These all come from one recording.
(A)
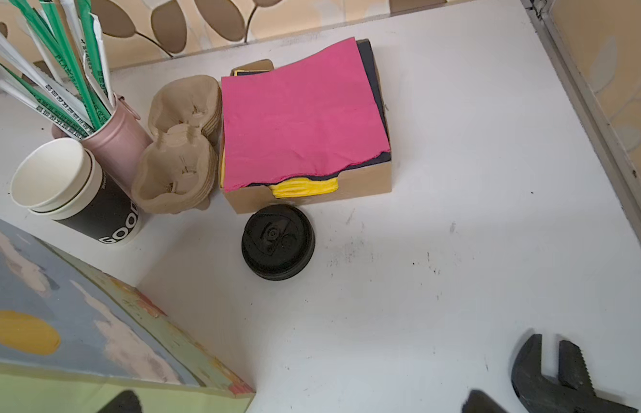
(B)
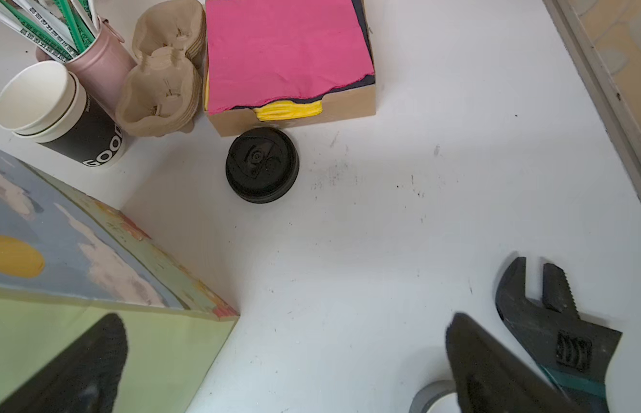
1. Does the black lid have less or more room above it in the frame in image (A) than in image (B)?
more
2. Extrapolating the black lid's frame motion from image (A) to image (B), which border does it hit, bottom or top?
top
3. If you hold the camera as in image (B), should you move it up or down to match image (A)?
up
